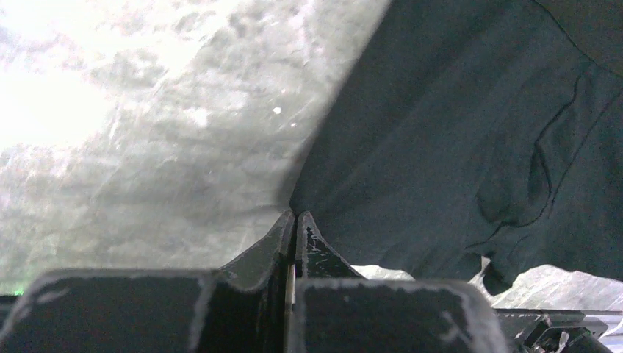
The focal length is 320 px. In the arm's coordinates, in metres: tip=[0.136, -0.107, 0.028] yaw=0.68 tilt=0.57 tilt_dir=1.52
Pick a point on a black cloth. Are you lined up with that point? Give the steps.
Black cloth: pixel (463, 165)
Where the gripper would land: (281, 191)
Offset right in the picture ~ 0.124 m
Offset up in the picture ~ -0.004 m
Picture right, in the arm's axes = (cos(yaw), sin(yaw)) = (cos(0.68), sin(0.68)) = (0.778, 0.629)
Picture up, in the arm's axes = (-sin(yaw), cos(yaw)) = (-0.629, 0.778)
Move = offset right * picture right + offset up * picture up = 0.124 * (0.778, 0.629) + (-0.004) * (-0.629, 0.778) = (0.099, 0.075) m
Target = tip + move = (0.136, -0.107) + (0.099, 0.075) = (0.235, -0.032) m
Length of the move = sqrt(0.099**2 + 0.075**2) = 0.124 m
Lined up (within 0.02 m)? 0.124 >= 0.02, so no
